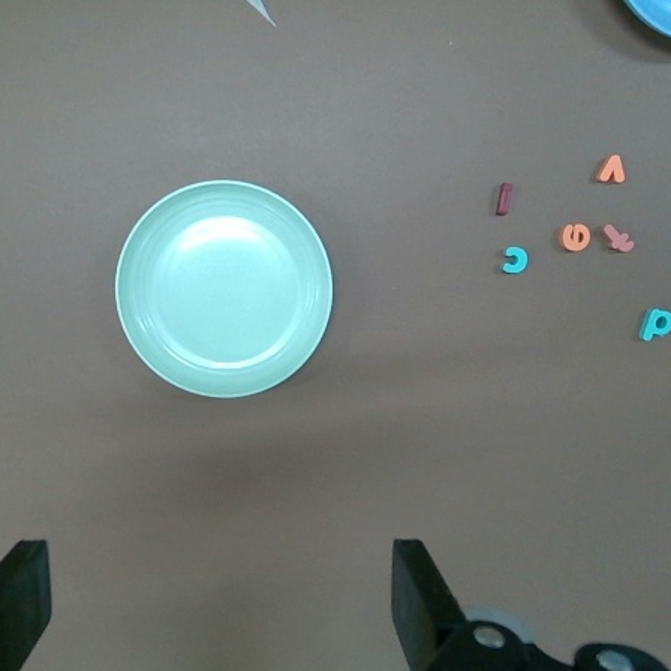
Is the green plate's width under 300 mm?
=> yes
In this picture, how far from the camera is the green plate? A rough figure will do.
=> Around 546 mm.
